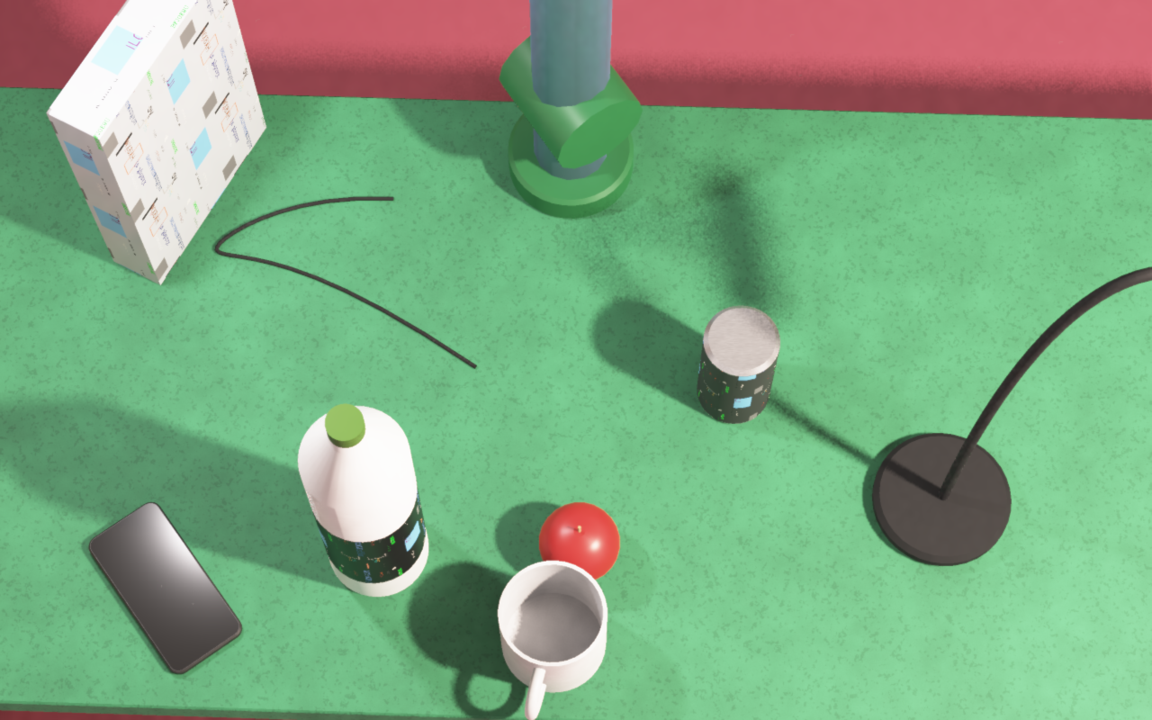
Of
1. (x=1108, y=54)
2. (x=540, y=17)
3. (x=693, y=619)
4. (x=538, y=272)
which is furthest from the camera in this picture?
(x=1108, y=54)

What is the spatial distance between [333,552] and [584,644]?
23.5 centimetres

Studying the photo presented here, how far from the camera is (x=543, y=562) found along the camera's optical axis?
1855 millimetres

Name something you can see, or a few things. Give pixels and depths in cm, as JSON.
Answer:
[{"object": "can", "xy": [737, 364], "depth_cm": 188.7}]

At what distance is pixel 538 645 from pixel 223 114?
0.556m

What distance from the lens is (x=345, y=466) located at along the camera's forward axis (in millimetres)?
1691

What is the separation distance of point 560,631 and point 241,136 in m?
0.555

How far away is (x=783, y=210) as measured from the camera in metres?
2.079

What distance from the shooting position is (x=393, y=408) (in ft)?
6.572

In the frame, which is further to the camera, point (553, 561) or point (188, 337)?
point (188, 337)

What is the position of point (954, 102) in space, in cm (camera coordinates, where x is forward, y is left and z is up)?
(291.1, -49.8, 33.9)

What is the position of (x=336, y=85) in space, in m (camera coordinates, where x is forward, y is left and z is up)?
(2.921, 0.316, 0.362)

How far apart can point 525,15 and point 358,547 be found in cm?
131.3

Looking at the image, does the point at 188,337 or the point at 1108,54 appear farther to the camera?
the point at 1108,54

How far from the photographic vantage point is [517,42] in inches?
115.97

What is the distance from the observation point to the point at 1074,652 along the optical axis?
1.916 m

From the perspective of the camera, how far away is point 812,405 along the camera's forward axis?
2.004m

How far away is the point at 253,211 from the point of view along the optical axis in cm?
208.0
